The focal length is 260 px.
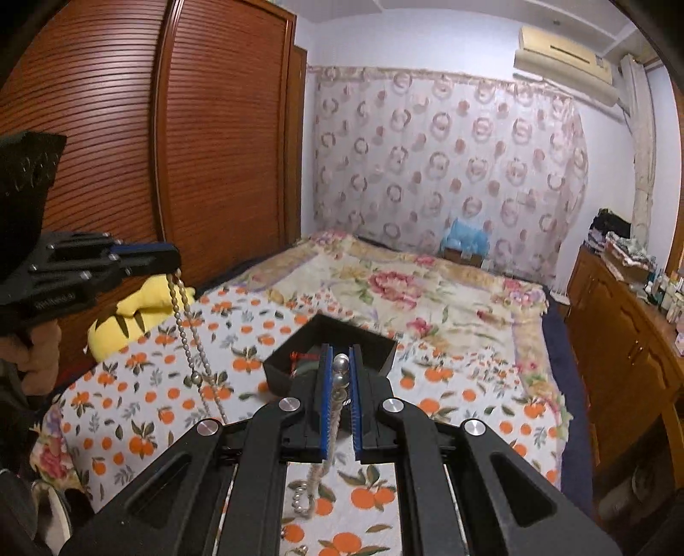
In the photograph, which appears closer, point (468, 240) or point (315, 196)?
point (468, 240)

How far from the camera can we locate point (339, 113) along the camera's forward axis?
1.894m

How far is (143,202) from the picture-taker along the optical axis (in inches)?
28.04

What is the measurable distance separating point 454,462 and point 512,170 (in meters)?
2.126

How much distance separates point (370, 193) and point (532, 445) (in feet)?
7.022

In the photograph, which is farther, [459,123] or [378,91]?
[378,91]

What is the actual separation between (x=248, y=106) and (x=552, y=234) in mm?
2154

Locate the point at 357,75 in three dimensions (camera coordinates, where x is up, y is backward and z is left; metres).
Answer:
(1.780, -1.670, -0.137)

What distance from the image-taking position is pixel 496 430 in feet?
0.872

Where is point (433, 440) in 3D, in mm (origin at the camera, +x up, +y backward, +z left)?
(-43, -62, -26)

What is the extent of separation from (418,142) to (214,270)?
1.707m

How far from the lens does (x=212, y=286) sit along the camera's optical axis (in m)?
0.979

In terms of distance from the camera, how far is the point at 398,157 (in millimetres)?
1879

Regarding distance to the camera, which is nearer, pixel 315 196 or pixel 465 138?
pixel 465 138

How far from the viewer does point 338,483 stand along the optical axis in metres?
0.222

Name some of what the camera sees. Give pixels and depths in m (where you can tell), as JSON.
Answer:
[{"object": "black box", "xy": [342, 334], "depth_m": 0.382}, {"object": "pearl necklace", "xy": [188, 338]}]

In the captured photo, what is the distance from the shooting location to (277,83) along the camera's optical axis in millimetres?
1016

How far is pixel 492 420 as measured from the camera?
0.280 metres
